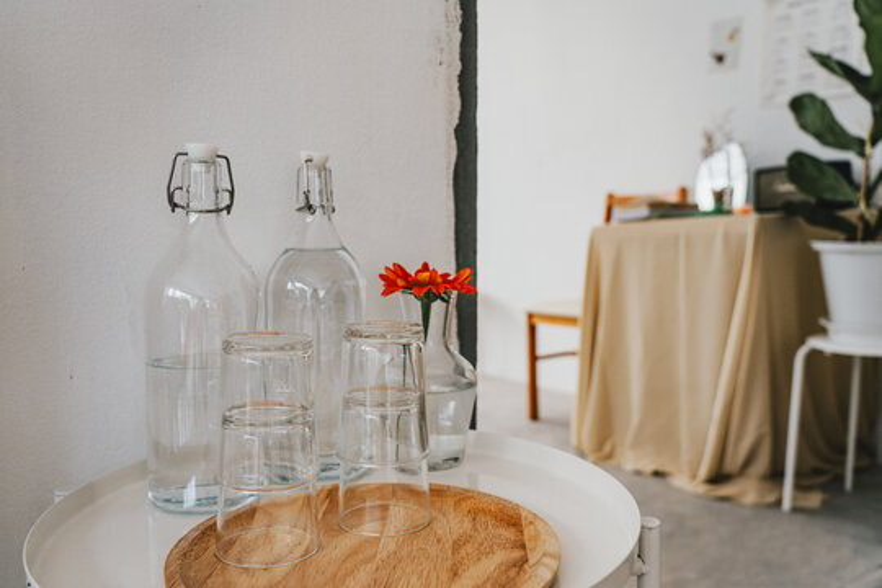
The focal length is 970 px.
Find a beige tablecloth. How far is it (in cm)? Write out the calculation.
Location: (709, 356)
Edge pixels: (624, 226), (804, 503)
Apparent size = √((804 − 624)² + (503 − 226)²) = 330 px
Actual size ≈ 84.2 cm
Distance from the camera = focal length × actual size ÷ apparent size = 970 × 84.2 ÷ 330 = 247.5 cm
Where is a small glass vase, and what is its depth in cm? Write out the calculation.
Location: (445, 383)
Edge pixels: (433, 302), (454, 466)
Apparent size = √((454 − 433)² + (466 − 302)²) = 165 px
Actual size ≈ 17.3 cm
Distance from the camera = focal length × actual size ÷ apparent size = 970 × 17.3 ÷ 165 = 101.7 cm
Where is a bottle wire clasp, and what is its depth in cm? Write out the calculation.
Location: (180, 187)
Edge pixels: (167, 185), (234, 191)
Apparent size = √((234 − 167)² + (191 − 185)²) = 67 px
Actual size ≈ 6.4 cm
Distance from the camera = focal length × actual size ÷ apparent size = 970 × 6.4 ÷ 67 = 92.7 cm
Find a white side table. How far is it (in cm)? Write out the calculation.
Location: (797, 405)
Edge pixels: (788, 512), (841, 343)
Apparent size = √((841 − 788)² + (512 − 343)²) = 177 px
Actual size ≈ 39.5 cm
Distance from the camera = focal length × actual size ÷ apparent size = 970 × 39.5 ÷ 177 = 216.5 cm
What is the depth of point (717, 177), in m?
3.115
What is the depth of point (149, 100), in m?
0.980
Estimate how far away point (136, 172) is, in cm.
97.6
